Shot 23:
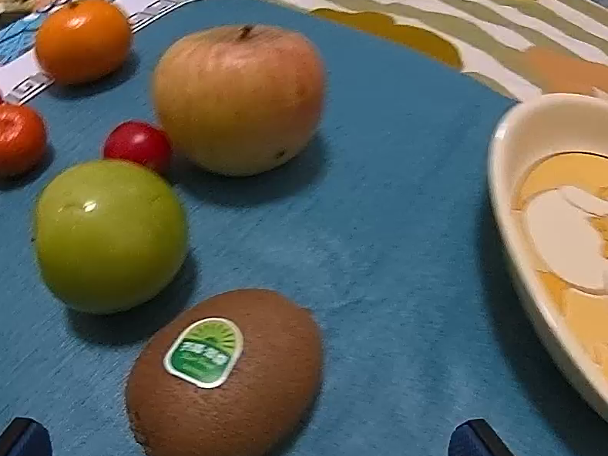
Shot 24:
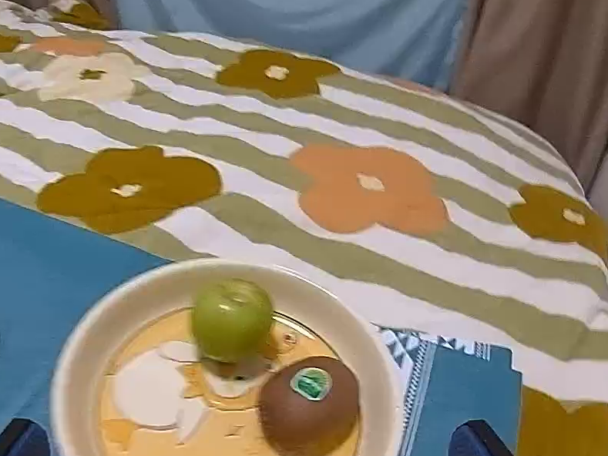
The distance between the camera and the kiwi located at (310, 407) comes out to 246 mm.
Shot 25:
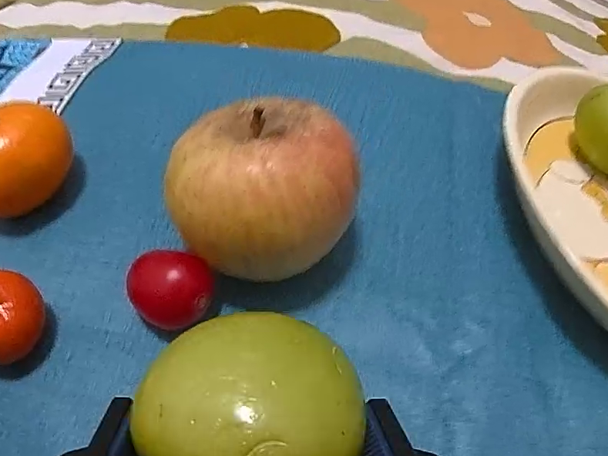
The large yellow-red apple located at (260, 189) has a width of 69 mm.
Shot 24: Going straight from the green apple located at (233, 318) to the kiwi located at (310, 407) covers 69 mm.
